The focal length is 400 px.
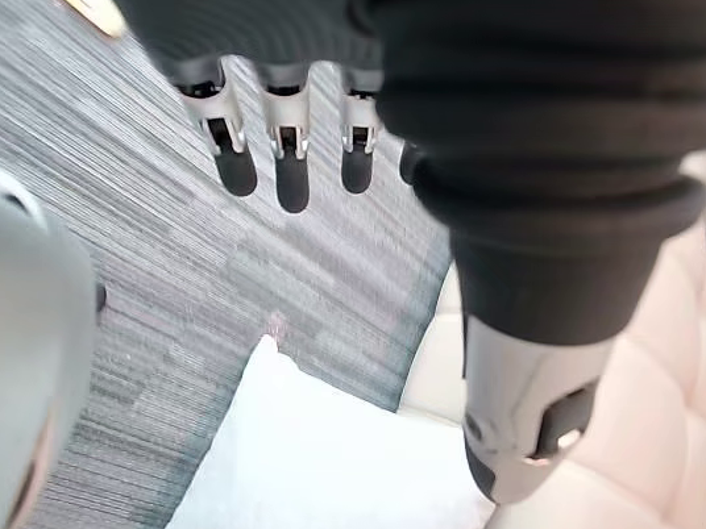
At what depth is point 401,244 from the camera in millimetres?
816

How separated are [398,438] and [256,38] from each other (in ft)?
1.569

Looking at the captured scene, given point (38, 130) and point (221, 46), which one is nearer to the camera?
point (221, 46)

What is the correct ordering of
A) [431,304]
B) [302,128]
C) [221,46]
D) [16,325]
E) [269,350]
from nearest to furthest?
1. [221,46]
2. [16,325]
3. [302,128]
4. [269,350]
5. [431,304]

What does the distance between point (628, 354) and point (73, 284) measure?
58.7 centimetres

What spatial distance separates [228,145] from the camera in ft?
0.490

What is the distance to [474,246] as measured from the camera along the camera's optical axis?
0.065 meters

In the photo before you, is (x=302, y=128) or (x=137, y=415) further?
(x=137, y=415)

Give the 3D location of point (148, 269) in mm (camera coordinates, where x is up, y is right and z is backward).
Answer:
(-6, -289, -561)

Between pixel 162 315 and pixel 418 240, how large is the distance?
0.508 meters

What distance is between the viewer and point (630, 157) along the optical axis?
0.050m

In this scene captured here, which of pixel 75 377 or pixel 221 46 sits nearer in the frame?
pixel 221 46

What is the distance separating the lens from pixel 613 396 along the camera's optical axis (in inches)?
18.94

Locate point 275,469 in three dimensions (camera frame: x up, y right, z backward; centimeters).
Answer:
(-24.7, -9.4, -47.3)

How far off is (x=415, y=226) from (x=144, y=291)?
52.3cm

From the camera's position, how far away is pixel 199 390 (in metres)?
0.579

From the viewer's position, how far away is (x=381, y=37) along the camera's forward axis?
5.6 cm

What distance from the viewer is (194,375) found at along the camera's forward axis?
578 millimetres

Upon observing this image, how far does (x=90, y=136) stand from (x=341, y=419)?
0.498 metres

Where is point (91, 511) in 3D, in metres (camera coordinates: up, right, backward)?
(-0.312, -0.330, -0.490)

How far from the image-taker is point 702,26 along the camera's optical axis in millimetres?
42

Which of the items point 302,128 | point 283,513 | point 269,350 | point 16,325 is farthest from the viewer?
point 269,350

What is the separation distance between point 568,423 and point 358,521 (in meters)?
0.417
